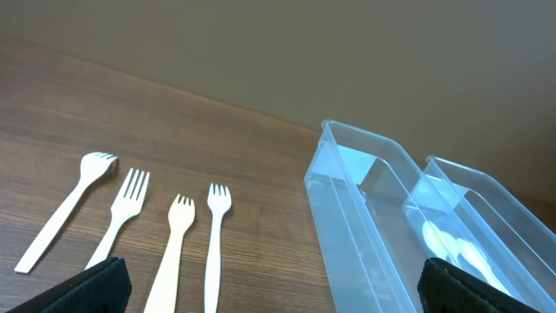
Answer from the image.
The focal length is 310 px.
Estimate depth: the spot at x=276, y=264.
12.4 in

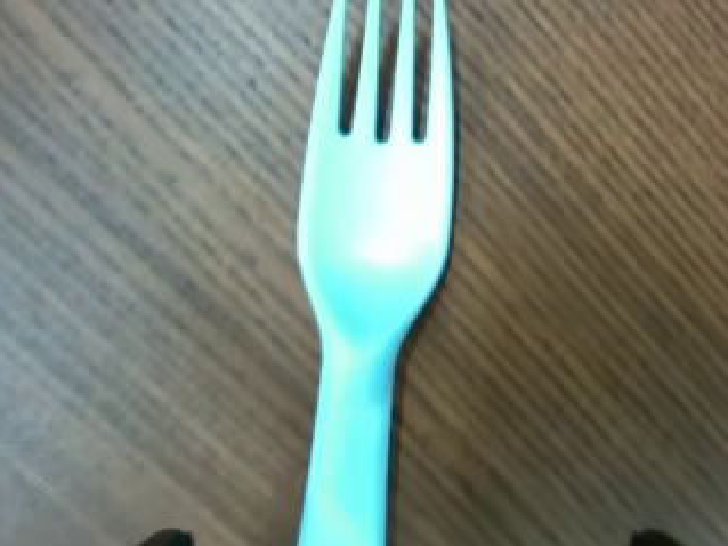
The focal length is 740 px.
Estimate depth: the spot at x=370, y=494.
5.0 in

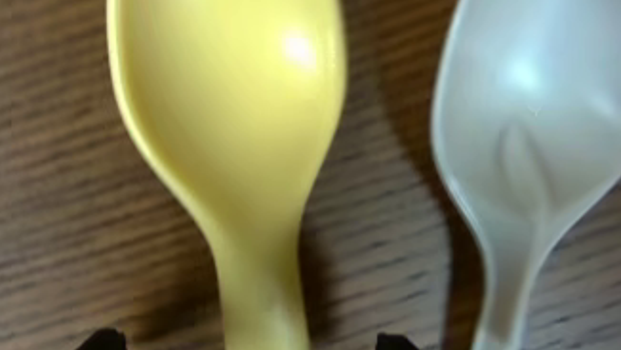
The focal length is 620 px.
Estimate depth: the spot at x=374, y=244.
4.3 in

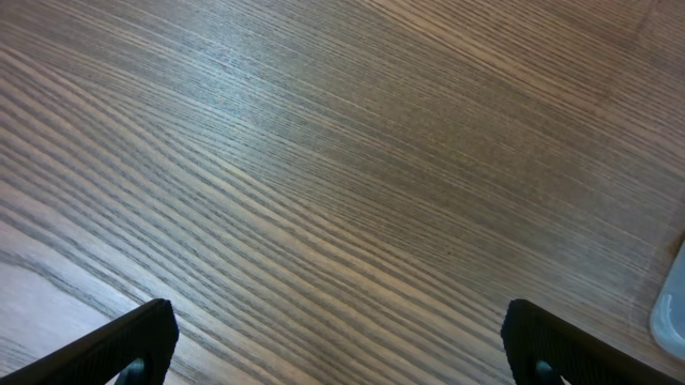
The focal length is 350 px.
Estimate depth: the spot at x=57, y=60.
8.1 in

